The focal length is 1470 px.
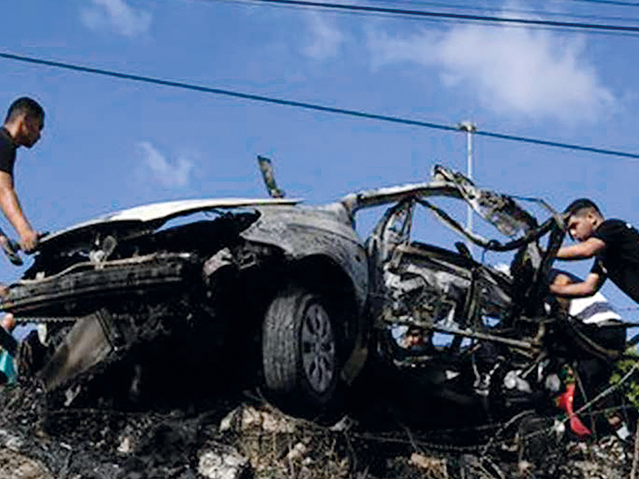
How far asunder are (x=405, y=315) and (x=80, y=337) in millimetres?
1953

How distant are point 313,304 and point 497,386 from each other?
6.72 ft

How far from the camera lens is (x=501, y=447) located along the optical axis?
9.40 metres

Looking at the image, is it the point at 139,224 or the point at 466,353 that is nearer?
the point at 139,224

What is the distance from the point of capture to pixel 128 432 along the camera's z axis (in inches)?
329

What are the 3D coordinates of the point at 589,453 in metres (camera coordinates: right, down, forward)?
(1.71, 1.36, 9.38)

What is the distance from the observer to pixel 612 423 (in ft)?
32.1

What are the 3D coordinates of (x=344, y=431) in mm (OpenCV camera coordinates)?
(141, 1099, 8434)

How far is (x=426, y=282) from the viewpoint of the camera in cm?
878

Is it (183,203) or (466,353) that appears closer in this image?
(183,203)

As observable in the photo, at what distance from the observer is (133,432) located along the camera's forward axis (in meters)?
8.36

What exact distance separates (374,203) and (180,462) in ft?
6.39

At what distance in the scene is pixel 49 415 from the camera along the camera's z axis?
8.36 m

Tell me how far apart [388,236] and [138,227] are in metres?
1.77

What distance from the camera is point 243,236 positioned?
25.2ft

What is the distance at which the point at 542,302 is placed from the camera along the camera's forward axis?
31.0 ft

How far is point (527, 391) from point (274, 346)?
265 centimetres

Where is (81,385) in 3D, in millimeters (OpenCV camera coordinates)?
(-1344, 822, 8297)

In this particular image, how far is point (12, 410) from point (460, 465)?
2.69m

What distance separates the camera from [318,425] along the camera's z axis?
8361mm
